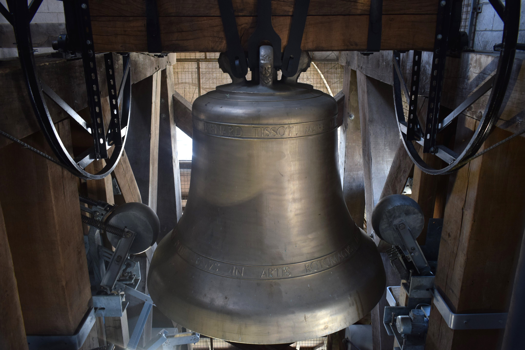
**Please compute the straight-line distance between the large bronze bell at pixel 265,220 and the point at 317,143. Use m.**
approximately 0.469 m

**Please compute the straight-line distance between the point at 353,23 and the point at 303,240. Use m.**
approximately 1.125 m

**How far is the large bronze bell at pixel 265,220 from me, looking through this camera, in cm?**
approximately 304.5 cm

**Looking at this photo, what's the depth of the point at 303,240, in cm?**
approximately 309.3 cm

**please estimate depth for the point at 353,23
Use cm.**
approximately 304.8 cm

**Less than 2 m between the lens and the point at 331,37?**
no

